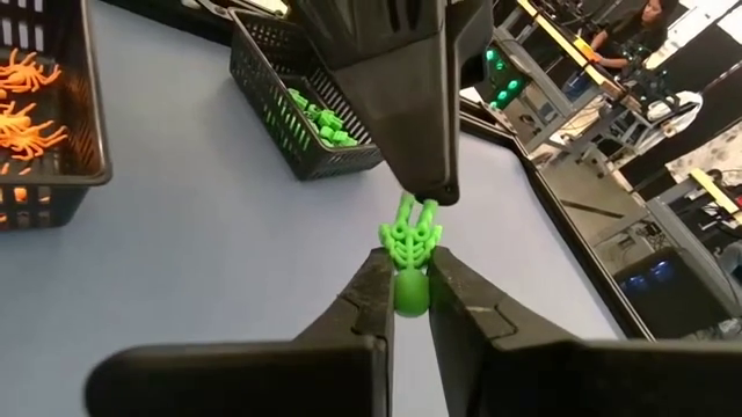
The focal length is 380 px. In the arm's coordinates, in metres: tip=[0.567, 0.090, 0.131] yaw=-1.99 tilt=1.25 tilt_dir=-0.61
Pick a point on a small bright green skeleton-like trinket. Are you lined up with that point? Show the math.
Small bright green skeleton-like trinket: pixel (412, 236)
Going straight down, the gripper lands at: (258, 411)
Gap right in the image: about -0.002 m
Gap up in the image: about 0.005 m
Image right, in the arm's axes = (cos(yaw), sin(yaw)) = (cos(-1.99), sin(-1.99)) = (-0.407, -0.913)
Image up, in the arm's axes = (-sin(yaw), cos(yaw)) = (0.913, -0.407)
Move = gap right * image right + gap up * image up = -0.002 * (-0.407, -0.913) + 0.005 * (0.913, -0.407) = (0.005, 0.000) m
Target = tip + move = (0.567, 0.090) + (0.005, 0.000) = (0.572, 0.090) m
Distance to move = sqrt(0.005^2 + 0.000^2) = 0.005 m
Lined up (within 0.02 m)? 0.005 < 0.02, so yes
